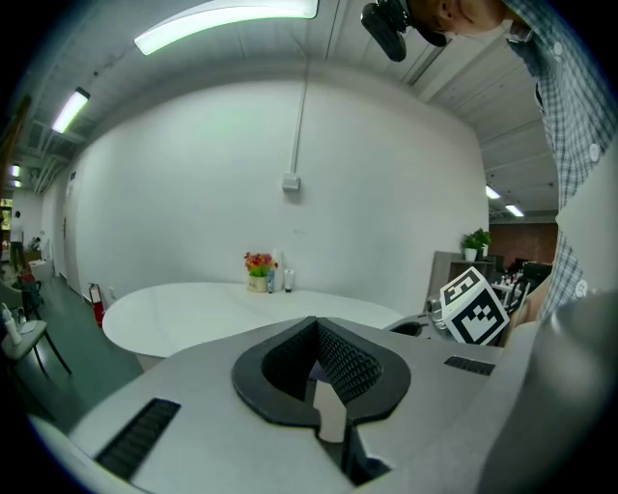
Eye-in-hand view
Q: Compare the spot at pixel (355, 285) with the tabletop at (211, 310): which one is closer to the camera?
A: The tabletop at (211, 310) is closer to the camera.
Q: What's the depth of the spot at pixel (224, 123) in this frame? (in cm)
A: The camera is 68.5 cm from the spot at pixel (224, 123).
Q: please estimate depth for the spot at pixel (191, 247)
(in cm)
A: That's 73.0 cm.
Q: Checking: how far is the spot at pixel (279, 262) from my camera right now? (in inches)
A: I'd say 28.1 in.
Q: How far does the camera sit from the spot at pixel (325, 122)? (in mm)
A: Estimated at 742 mm.
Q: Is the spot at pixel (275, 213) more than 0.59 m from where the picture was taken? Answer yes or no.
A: yes
